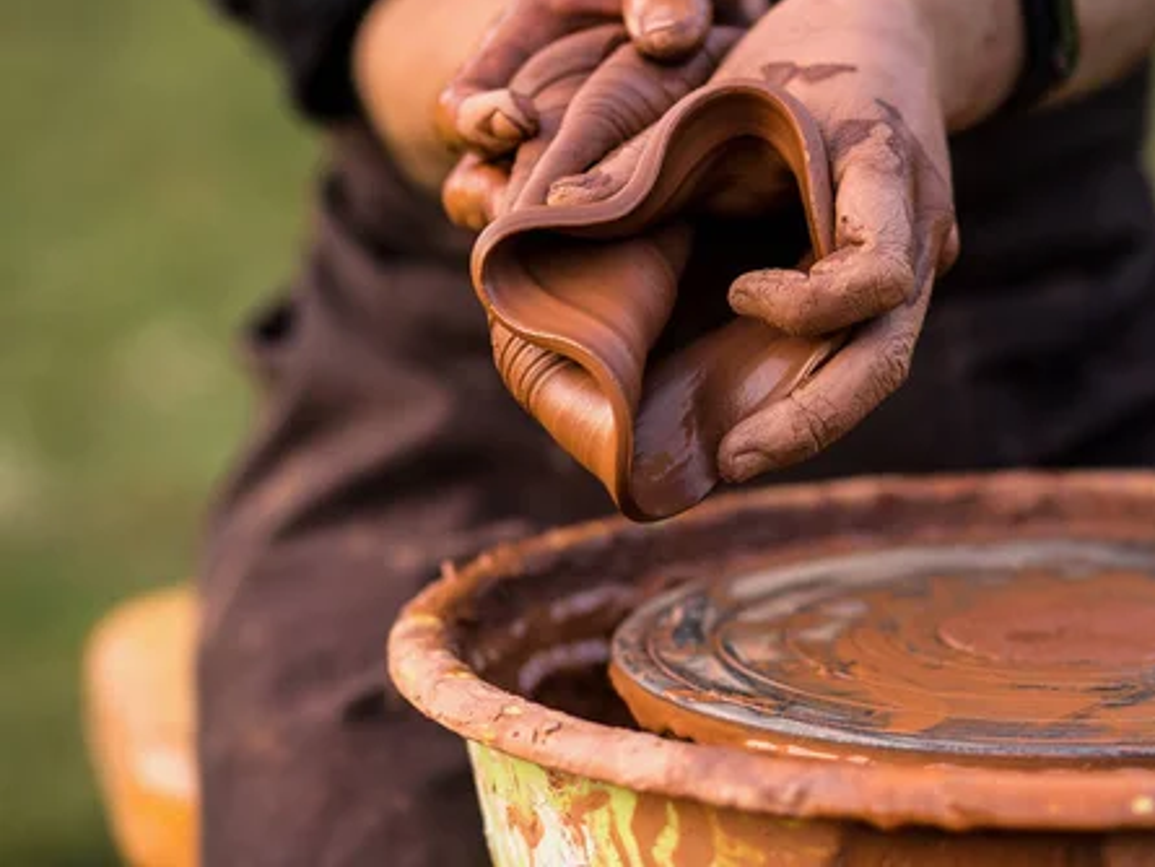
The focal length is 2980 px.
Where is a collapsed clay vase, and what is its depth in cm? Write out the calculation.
Location: (629, 299)
Edges: (582, 460), (743, 81)
Size in the image = sqrt((743 - 582)**2 + (460 - 81)**2) = 412 px
Actual size ~ 11.9 cm
Distance = focal length * actual size / size in the image = 2980 * 11.9 / 412 = 86.1 cm
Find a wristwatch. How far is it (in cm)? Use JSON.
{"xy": [1036, 1], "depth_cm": 104.9}
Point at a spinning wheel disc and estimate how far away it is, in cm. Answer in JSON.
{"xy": [1078, 658], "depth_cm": 91.9}
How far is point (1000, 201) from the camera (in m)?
1.24
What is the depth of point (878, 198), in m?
0.85
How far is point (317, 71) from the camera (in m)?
1.24
